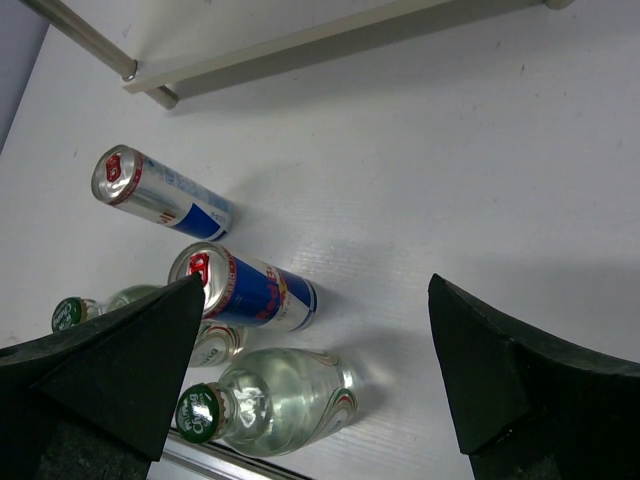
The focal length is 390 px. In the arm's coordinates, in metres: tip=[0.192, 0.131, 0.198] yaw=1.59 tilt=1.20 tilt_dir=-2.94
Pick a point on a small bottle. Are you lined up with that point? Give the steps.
Small bottle: at (278, 399)
Where the gripper would land if lowered vertically: (426, 321)
Offset right in the picture ≈ -0.058 m
Offset up in the picture ≈ -0.050 m
Picture right, in the arm's axes = (cos(yaw), sin(yaw)) = (cos(1.59), sin(1.59)) = (-0.019, 1.000)
Picture up, in the arm's axes = (-sin(yaw), cos(yaw)) = (-1.000, -0.019)
Move = offset right · picture right + offset up · picture up = -0.058 · (-0.019, 1.000) + (-0.050) · (-1.000, -0.019) = (0.051, -0.057) m
Goal = tip + move = (0.192, 0.131) + (0.051, -0.057) = (0.243, 0.074) m
Distance to move = √(0.051² + (-0.057)²) = 0.076 m
Lined up (within 0.02 m)? 0.076 ≥ 0.02, so no
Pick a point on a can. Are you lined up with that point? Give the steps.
Can: at (130, 182)
Where the gripper would land if lowered vertically: (426, 321)
Offset right in the picture ≈ -0.200 m
Offset up in the picture ≈ 0.107 m
Picture right, in the arm's axes = (cos(yaw), sin(yaw)) = (cos(1.59), sin(1.59)) = (-0.019, 1.000)
Picture up, in the arm's axes = (-sin(yaw), cos(yaw)) = (-1.000, -0.019)
Move = offset right · picture right + offset up · picture up = -0.200 · (-0.019, 1.000) + 0.107 · (-1.000, -0.019) = (-0.103, -0.202) m
Goal = tip + move = (0.192, 0.131) + (-0.103, -0.202) = (0.089, -0.071) m
Distance to move = √((-0.103)² + (-0.202)²) = 0.227 m
Lined up (within 0.02 m)? 0.227 ≥ 0.02, so no
